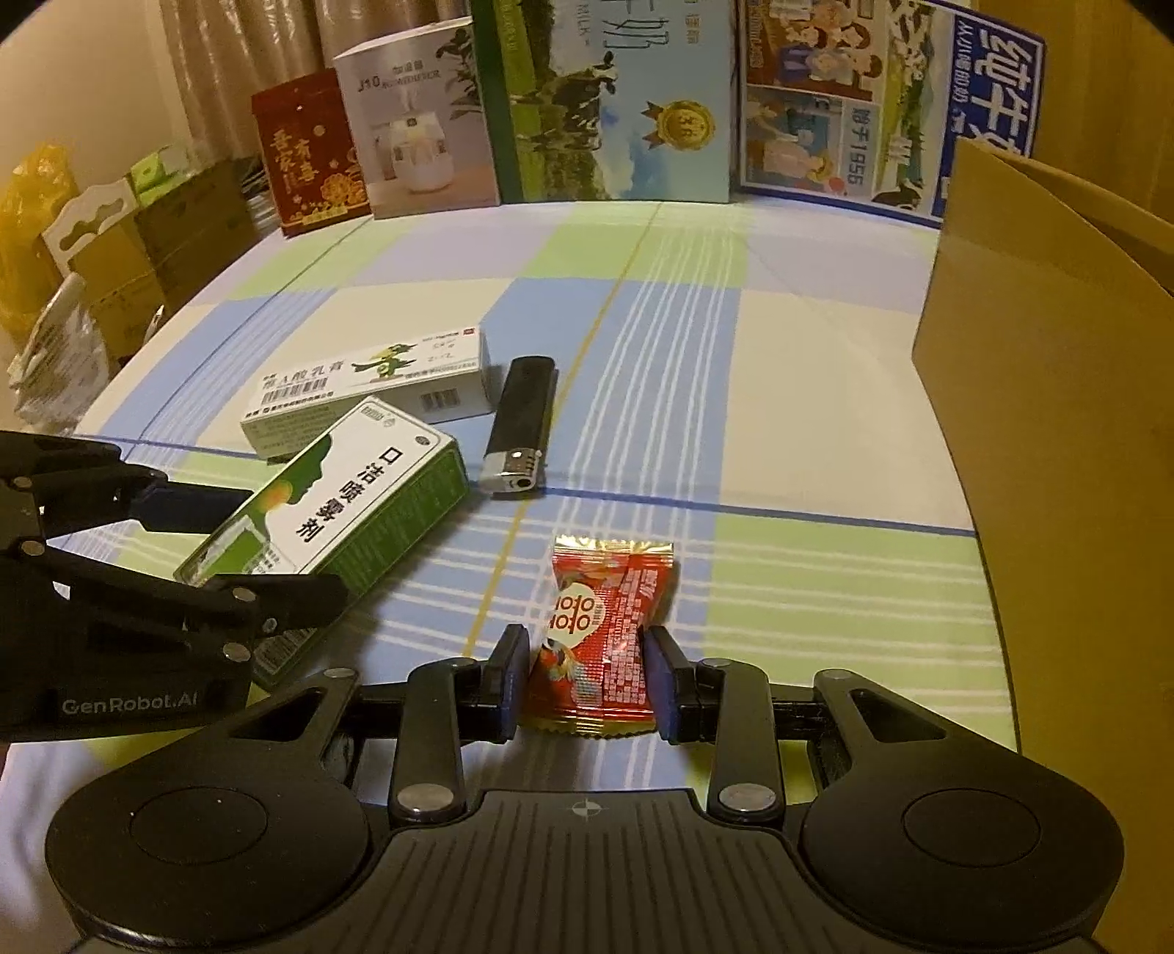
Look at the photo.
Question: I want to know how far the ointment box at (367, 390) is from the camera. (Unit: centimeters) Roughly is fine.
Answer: 23 cm

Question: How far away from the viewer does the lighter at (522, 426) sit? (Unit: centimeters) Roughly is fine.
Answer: 23 cm

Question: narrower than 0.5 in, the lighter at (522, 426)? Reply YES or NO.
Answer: NO

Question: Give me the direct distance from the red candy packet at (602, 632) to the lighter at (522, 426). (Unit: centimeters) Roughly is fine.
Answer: 12 cm

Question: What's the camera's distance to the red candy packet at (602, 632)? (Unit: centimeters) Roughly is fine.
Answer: 15 cm

